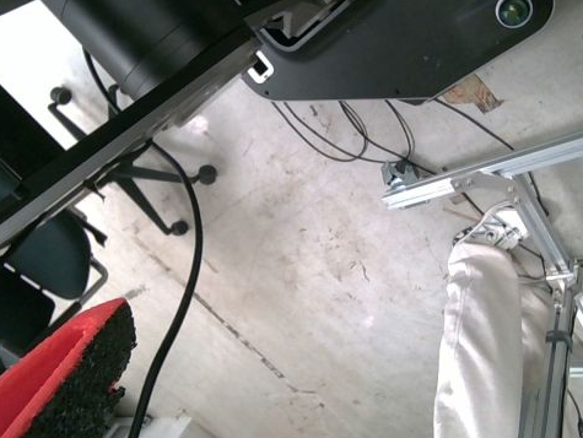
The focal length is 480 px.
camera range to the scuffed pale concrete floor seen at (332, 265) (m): 1.86
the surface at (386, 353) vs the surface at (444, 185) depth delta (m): 0.91
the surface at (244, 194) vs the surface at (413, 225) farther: surface at (244, 194)
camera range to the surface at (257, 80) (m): 0.96
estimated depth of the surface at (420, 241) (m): 1.53
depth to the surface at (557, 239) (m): 1.14
